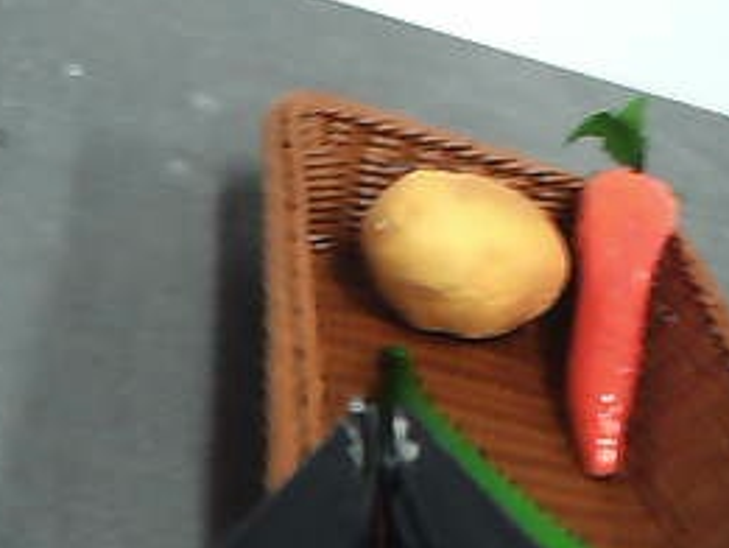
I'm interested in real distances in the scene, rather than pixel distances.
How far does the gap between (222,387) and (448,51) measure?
418 millimetres

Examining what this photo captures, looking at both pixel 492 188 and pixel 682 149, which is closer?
pixel 492 188

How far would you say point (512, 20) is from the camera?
2.721ft

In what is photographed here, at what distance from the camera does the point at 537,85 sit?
2.655 ft

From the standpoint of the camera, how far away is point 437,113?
713 mm

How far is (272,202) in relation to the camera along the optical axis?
442 mm

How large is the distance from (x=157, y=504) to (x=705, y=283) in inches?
9.47

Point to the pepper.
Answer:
(546, 524)

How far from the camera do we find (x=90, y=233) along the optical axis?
0.49m

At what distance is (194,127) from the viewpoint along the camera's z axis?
58.7 cm

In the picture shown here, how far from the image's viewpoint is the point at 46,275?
17.90 inches

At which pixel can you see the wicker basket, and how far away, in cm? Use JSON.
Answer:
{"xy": [303, 278], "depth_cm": 41.2}

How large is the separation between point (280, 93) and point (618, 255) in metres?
0.23

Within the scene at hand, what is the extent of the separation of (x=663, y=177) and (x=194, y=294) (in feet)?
1.24

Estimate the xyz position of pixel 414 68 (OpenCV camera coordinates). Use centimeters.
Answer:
(3.0, -12.3, 75.3)

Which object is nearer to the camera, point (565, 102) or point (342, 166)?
point (342, 166)

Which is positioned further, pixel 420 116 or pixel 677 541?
pixel 420 116

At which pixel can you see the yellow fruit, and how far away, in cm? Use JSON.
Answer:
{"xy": [467, 255], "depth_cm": 45.6}

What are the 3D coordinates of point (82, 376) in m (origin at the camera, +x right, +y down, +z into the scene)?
(-0.092, 0.033, 0.418)

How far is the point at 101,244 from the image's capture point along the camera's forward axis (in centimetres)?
48.2
